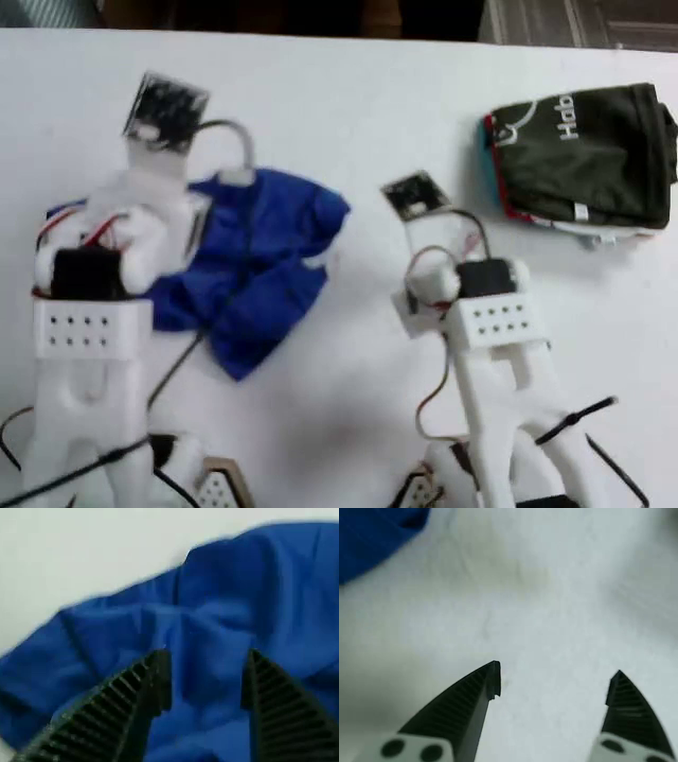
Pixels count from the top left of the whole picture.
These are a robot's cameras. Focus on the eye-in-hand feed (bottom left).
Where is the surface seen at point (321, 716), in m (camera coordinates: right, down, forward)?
(0.036, 0.019, 0.097)

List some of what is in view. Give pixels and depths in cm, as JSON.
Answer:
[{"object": "blue shirt", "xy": [306, 606], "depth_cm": 26.6}]

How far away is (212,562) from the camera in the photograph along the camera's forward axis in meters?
0.286

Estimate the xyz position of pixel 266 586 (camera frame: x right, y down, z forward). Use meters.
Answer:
(0.065, -0.033, 0.269)

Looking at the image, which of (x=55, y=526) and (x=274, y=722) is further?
(x=55, y=526)

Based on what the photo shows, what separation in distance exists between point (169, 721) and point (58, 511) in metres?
0.201

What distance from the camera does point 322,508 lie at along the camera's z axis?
0.286m

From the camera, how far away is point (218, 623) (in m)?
0.273

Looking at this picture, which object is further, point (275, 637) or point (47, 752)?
point (275, 637)

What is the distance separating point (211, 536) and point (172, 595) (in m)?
0.055

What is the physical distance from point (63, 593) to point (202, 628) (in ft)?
0.392

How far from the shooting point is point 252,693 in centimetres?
10.9

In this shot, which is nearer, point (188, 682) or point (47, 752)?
point (47, 752)

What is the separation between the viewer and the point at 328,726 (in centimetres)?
9.3

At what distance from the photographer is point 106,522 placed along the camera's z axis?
1.072ft

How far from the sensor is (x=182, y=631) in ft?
0.886

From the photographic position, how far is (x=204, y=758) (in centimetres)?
24.2

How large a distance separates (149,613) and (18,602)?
4.70 inches
